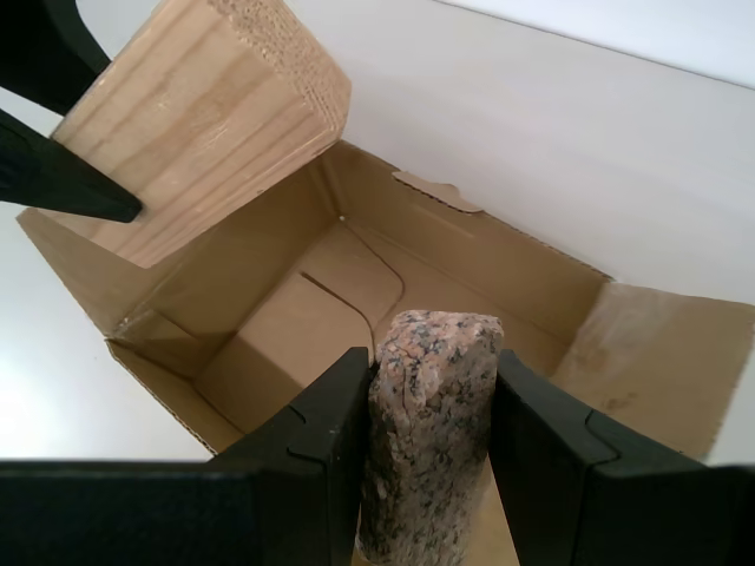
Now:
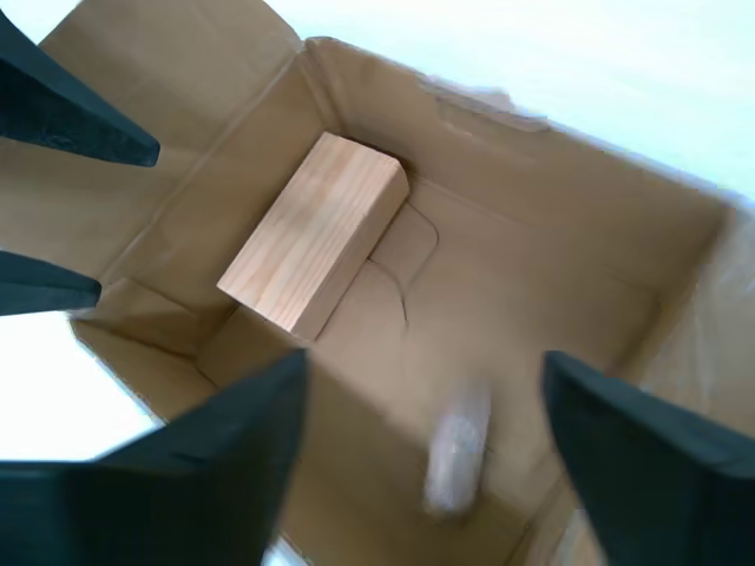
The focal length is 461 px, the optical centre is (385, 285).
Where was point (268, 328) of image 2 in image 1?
[256, 355]
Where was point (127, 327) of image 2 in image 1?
[147, 349]
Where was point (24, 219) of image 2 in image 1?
[84, 262]
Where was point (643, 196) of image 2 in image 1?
[551, 267]
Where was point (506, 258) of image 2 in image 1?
[457, 307]
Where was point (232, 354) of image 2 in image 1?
[228, 377]
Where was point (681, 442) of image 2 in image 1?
on the gripper
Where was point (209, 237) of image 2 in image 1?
[218, 279]
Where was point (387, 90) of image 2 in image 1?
[368, 173]
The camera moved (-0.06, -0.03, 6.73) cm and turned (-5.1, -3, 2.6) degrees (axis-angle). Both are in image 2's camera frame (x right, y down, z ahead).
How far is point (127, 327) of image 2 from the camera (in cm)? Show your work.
Same point in image 1: (147, 349)
Lens distortion: small
Without the rotation = (147, 349) rotated by (5.1, 3, -2.6) degrees = (181, 316)
Shift in x = 181 − 127 = 54 px
Pixels from centre = 181 − 385 = -204 px
Depth = (focal length × move right − pixels from centre × move ahead) / shift = (461 × (-0.06) − (-204) × 6.73) / 54 = (-27.66 − (-1372.92)) / 54 = 1345.26 / 54 = 24.9 cm
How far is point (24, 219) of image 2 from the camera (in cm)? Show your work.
Same point in image 1: (84, 262)
Lens distortion: small
Without the rotation = (84, 262) rotated by (5.1, 3, -2.6) degrees = (114, 235)
Shift in x = 114 − 24 = 90 px
Pixels from centre = 114 − 385 = -271 px
Depth = (focal length × move right − pixels from centre × move ahead) / shift = (461 × (-0.06) − (-271) × 6.73) / 90 = (-27.66 − (-1823.83)) / 90 = 1796.17 / 90 = 20.0 cm
